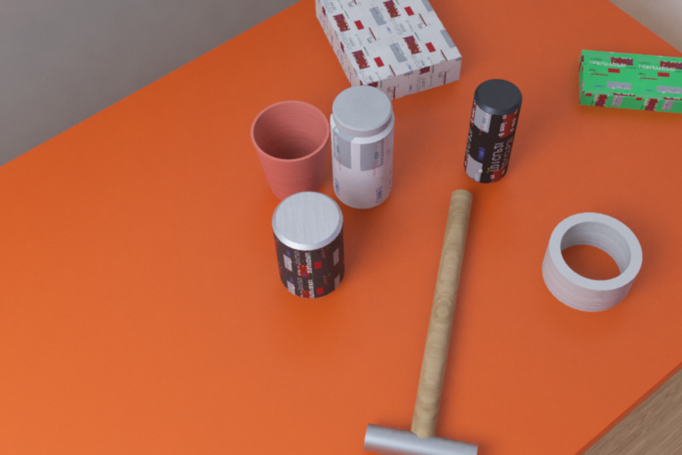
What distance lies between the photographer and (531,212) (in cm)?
107.3

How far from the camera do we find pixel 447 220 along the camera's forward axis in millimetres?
1051

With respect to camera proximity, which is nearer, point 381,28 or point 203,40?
point 381,28

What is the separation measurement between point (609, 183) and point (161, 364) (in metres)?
0.566

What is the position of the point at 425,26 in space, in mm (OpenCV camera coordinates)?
(111, -262, 1182)

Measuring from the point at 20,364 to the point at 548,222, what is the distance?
61.3cm

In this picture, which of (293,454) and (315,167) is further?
(315,167)

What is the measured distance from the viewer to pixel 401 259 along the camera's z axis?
3.413 ft

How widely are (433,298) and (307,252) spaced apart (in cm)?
16.0

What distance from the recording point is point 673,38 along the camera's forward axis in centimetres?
145.7

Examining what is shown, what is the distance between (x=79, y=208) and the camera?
108.9 centimetres

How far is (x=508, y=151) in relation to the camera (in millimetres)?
1054

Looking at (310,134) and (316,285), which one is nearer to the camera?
(316,285)

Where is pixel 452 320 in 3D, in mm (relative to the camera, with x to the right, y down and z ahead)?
(120, 100, 976)

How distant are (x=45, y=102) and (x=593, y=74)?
792 millimetres

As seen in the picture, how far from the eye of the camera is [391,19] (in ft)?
3.907

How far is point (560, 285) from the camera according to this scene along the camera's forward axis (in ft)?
3.238
